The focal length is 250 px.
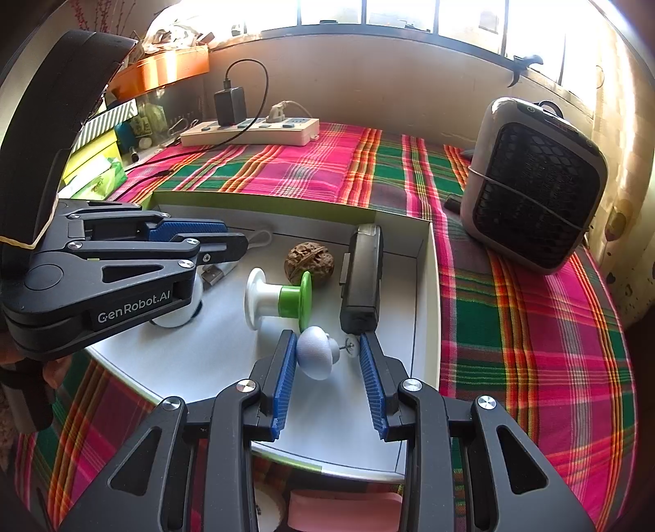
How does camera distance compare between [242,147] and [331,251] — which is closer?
[331,251]

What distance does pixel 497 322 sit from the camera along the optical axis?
143 mm

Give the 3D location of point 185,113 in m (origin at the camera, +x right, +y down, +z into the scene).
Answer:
(-0.334, -0.387, 0.443)

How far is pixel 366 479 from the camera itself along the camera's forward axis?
2.50 inches

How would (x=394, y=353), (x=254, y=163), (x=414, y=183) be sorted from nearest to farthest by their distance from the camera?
(x=394, y=353)
(x=414, y=183)
(x=254, y=163)

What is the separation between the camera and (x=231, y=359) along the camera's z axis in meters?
0.13

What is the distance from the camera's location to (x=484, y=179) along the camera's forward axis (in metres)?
0.15

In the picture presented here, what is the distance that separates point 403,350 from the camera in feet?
0.43

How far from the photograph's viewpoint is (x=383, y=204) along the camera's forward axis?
228 mm

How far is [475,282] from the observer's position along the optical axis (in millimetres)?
166

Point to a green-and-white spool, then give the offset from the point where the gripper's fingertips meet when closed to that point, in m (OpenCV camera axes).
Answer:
(278,299), offset (-0.025, -0.024, -0.004)

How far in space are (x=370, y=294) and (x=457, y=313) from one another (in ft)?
0.23

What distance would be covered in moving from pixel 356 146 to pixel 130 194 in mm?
334

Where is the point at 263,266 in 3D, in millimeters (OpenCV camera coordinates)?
(-43, -6, 172)

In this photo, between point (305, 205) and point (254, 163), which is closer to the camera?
point (305, 205)

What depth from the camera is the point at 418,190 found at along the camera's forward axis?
253 mm

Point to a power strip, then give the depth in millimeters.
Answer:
(249, 131), 332 millimeters

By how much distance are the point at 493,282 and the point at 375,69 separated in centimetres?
45.1

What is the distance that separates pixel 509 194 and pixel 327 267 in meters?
0.15

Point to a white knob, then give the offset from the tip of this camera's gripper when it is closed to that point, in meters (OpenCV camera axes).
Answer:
(313, 356), offset (-0.006, -0.001, -0.024)
